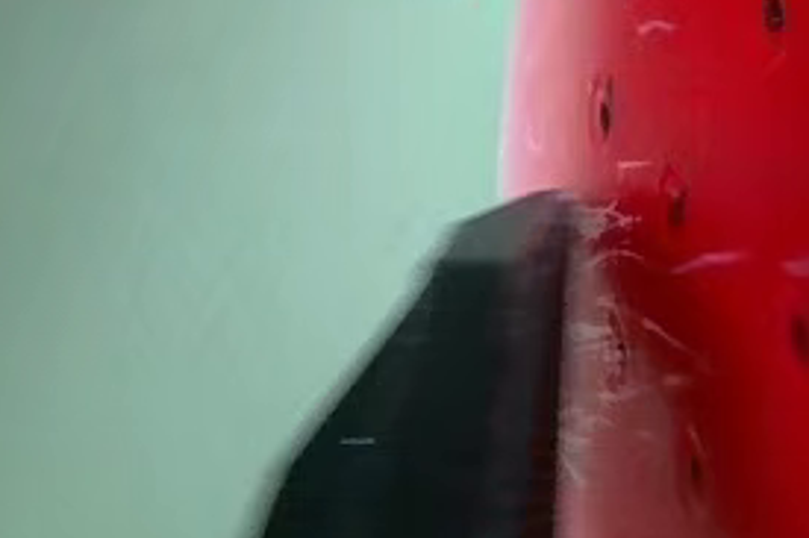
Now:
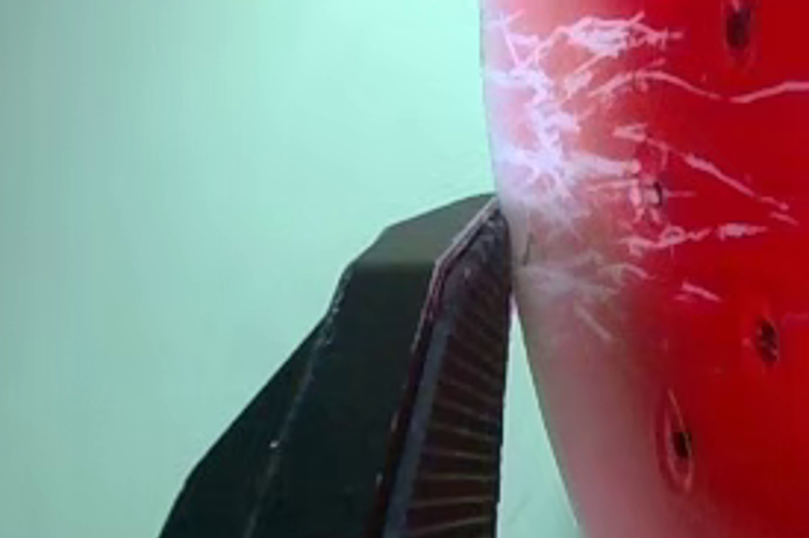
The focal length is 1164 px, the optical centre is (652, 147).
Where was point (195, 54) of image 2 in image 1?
out of view
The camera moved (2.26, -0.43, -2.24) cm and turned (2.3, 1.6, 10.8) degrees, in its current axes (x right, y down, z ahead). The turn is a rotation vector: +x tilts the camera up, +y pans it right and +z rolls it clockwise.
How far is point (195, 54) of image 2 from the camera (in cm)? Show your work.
Same point in image 1: out of view, so can't triangulate
Depth by eye ≈ 15.7 cm
